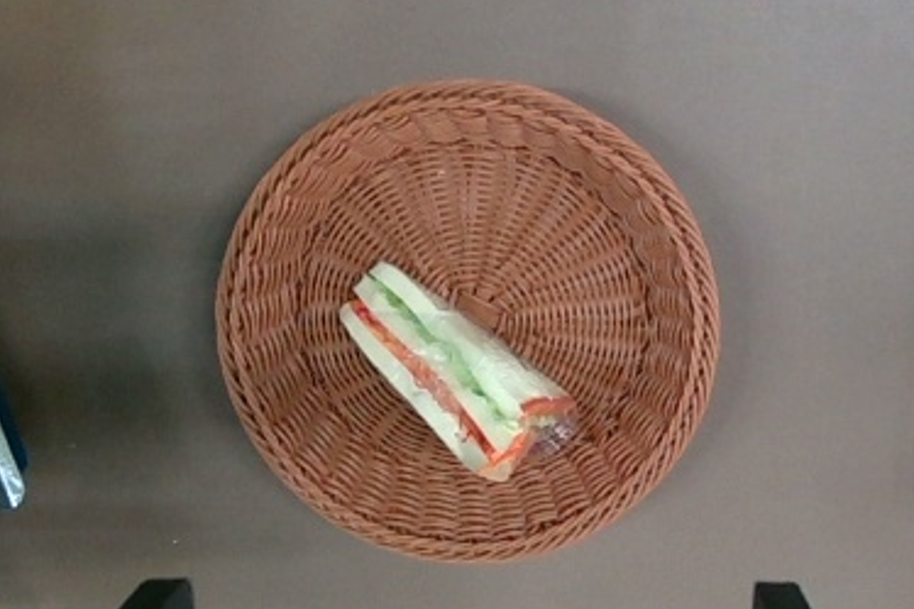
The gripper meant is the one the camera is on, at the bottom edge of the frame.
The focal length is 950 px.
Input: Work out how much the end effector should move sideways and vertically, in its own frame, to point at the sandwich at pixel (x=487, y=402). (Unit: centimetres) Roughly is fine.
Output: 2cm left and 6cm down
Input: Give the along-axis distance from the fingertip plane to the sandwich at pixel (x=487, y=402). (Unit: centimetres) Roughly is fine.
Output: 33cm
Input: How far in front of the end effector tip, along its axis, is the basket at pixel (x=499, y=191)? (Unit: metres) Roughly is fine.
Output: 0.42m
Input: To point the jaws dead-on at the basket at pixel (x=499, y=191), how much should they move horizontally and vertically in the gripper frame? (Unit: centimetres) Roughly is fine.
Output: 2cm left and 4cm up
